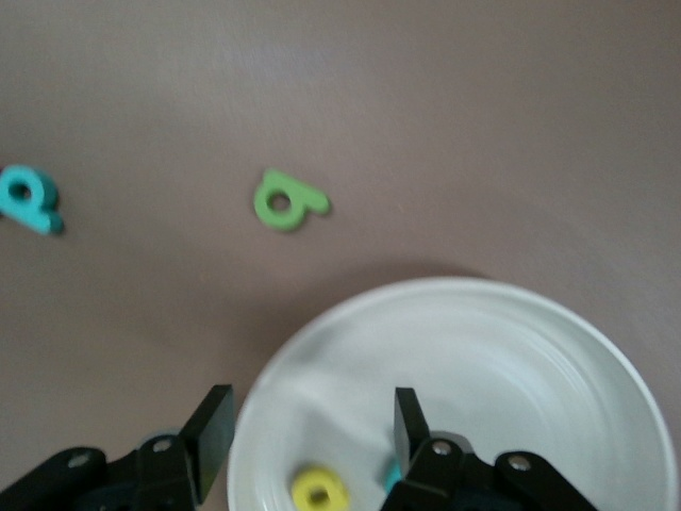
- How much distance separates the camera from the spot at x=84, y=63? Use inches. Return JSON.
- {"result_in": 7.8}
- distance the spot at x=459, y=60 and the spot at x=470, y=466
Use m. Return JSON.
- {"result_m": 0.169}
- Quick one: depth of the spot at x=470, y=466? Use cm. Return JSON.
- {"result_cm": 11.0}
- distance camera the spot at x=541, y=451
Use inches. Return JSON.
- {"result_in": 7.9}
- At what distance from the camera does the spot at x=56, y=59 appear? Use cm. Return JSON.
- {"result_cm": 19.8}
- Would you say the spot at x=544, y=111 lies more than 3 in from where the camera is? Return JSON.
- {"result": true}
